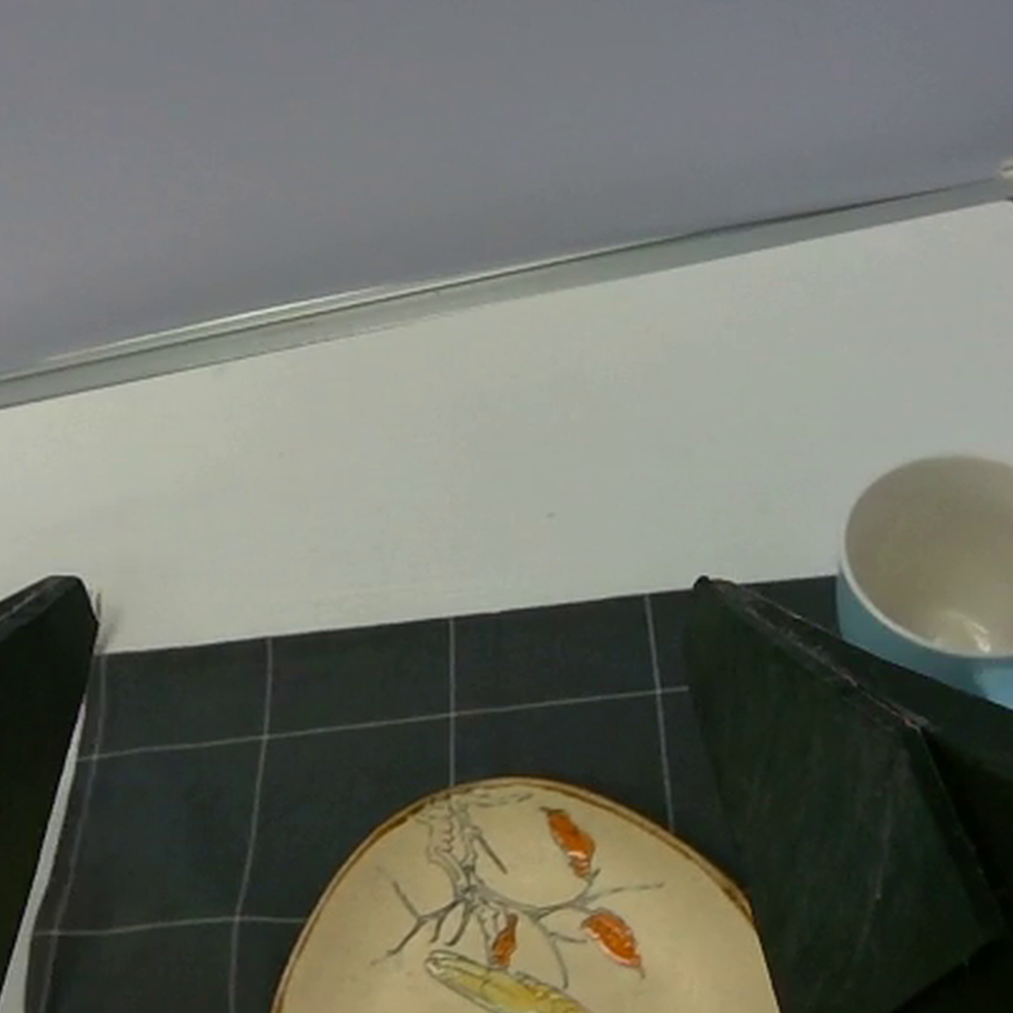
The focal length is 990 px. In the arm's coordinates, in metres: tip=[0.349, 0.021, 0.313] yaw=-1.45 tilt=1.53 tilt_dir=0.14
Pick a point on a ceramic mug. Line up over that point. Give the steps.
Ceramic mug: at (974, 569)
Where the gripper would land: (639, 986)
Gap right in the picture ≈ 0.154 m
Gap up in the picture ≈ 0.130 m
Picture right, in the arm's axes = (cos(yaw), sin(yaw)) = (cos(-1.45), sin(-1.45)) = (0.121, -0.993)
Picture up, in the arm's axes = (-sin(yaw), cos(yaw)) = (0.993, 0.121)
Move = gap right · picture right + gap up · picture up = 0.154 · (0.121, -0.993) + 0.130 · (0.993, 0.121) = (0.148, -0.137) m
Goal = tip + move = (0.349, 0.021) + (0.148, -0.137) = (0.497, -0.116) m
Length of the move = √(0.148² + (-0.137)²) = 0.202 m
Lined up before the move (within 0.02 m)? 0.202 ≥ 0.02, so no
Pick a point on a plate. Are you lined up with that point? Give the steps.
Plate: at (516, 926)
Where the gripper would land: (639, 986)
Gap right in the picture ≈ -0.046 m
Gap up in the picture ≈ 0.025 m
Picture right, in the arm's axes = (cos(yaw), sin(yaw)) = (cos(-1.45), sin(-1.45)) = (0.121, -0.993)
Picture up, in the arm's axes = (-sin(yaw), cos(yaw)) = (0.993, 0.121)
Move = gap right · picture right + gap up · picture up = -0.046 · (0.121, -0.993) + 0.025 · (0.993, 0.121) = (0.019, 0.049) m
Goal = tip + move = (0.349, 0.021) + (0.019, 0.049) = (0.368, 0.070) m
Length of the move = √(0.019² + 0.049²) = 0.053 m
Lined up (within 0.02 m)? 0.053 ≥ 0.02, so no
